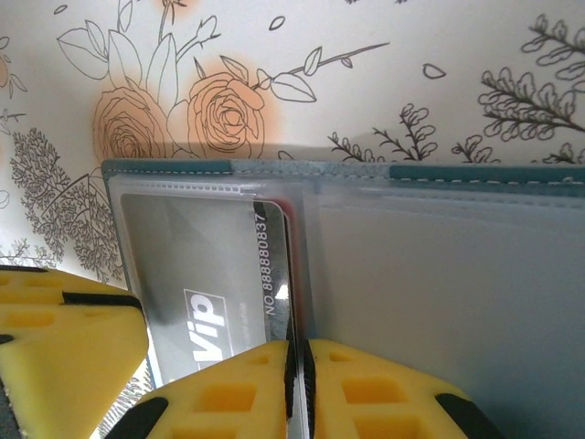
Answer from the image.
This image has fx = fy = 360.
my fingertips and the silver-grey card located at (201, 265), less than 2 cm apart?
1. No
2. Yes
1

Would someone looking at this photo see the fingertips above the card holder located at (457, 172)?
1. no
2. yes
1

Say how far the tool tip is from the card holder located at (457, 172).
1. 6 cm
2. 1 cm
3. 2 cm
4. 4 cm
1

